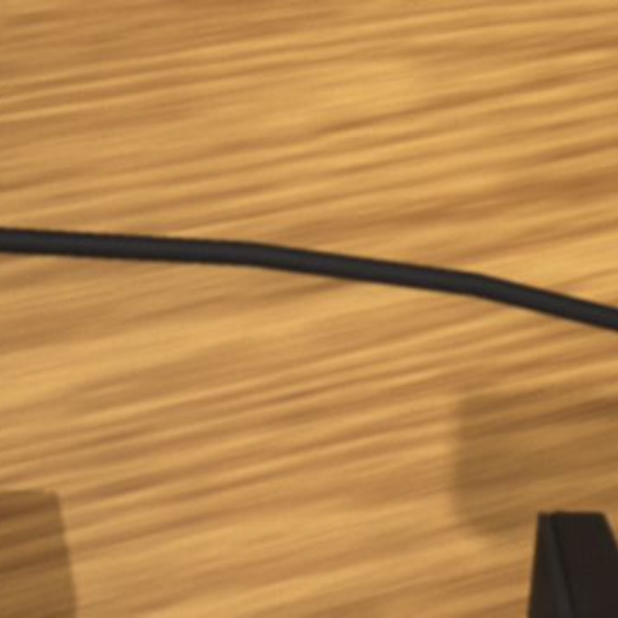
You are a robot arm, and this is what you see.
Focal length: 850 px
From the fingertips, the distance to the spot at pixel (x=225, y=90) comes to 86 mm.
